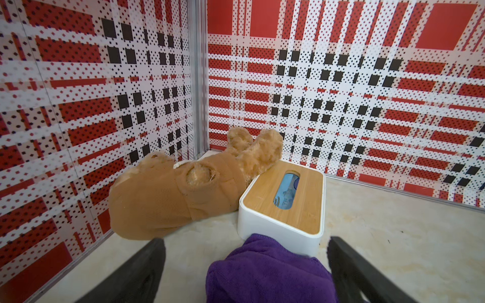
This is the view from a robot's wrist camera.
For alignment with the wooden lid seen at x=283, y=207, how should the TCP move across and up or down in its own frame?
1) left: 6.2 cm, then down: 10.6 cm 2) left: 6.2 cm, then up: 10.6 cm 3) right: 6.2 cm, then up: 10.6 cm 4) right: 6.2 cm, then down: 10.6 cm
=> 4
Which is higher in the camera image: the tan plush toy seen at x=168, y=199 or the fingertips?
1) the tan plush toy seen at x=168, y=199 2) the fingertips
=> 1
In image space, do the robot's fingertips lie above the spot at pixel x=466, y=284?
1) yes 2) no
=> 1
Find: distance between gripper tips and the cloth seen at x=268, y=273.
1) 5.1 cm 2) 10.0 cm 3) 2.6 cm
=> 2
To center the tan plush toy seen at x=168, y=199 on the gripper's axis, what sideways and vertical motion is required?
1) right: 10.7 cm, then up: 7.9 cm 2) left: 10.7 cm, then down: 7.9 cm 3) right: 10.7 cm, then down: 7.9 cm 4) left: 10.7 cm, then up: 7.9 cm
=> 2
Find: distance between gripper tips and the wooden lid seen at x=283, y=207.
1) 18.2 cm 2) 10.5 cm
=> 1
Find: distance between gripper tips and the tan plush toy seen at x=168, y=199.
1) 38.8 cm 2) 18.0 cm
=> 2
